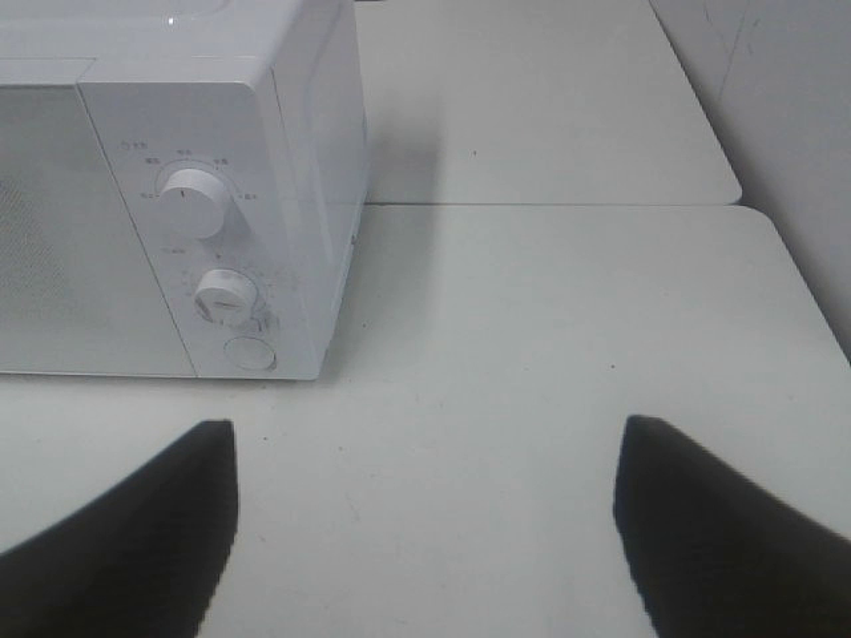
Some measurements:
Give me the width of the round button at pixel x=249, y=352, please.
0.037 meters.

What's the distance from my viewpoint to the round button at pixel x=249, y=352?
0.481 meters.

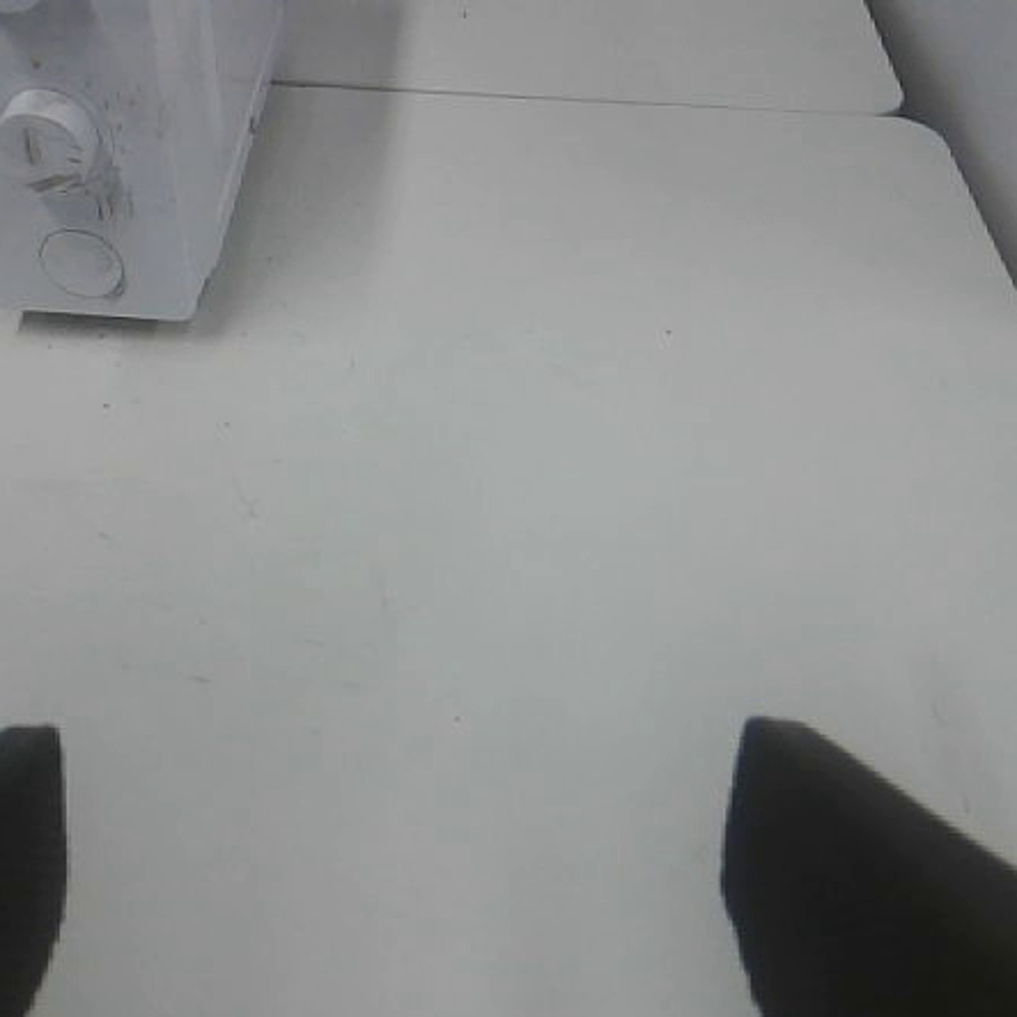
What's the distance from my viewpoint to the round button at pixel x=83, y=265?
0.507 meters.

